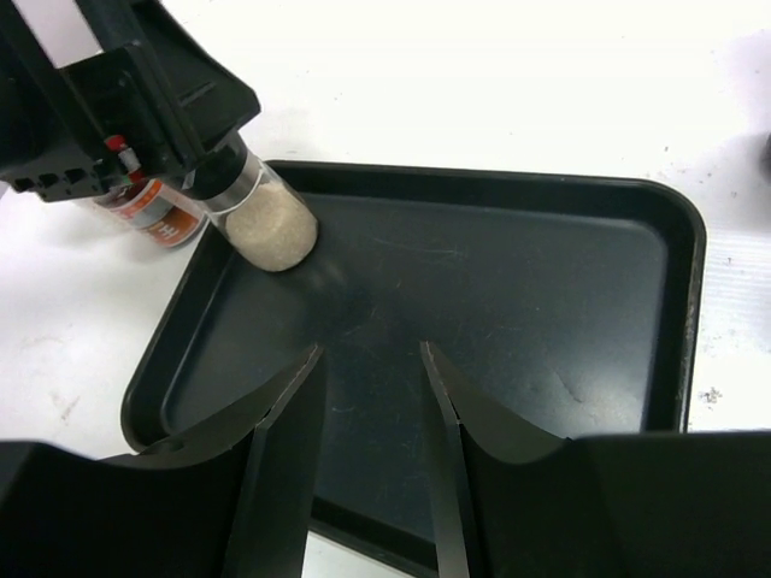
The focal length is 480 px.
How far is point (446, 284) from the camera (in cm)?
31.6
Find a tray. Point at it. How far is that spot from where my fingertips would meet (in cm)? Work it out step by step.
Where the fingertips would meet: pixel (371, 354), depth ≈ 14.9 cm
Tray: pixel (555, 285), depth ≈ 29.1 cm
Forward = object depth - fingertip depth = 29.1 - 14.9 = 14.2 cm
Right of the fingertips ≈ 10.8 cm
Down from the fingertips ≈ -2.4 cm
Total distance = √(forward² + right² + down²) = √(14.2² + 10.8² + (-2.4)²) = 18.0 cm
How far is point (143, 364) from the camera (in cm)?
34.3
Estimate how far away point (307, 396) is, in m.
0.118
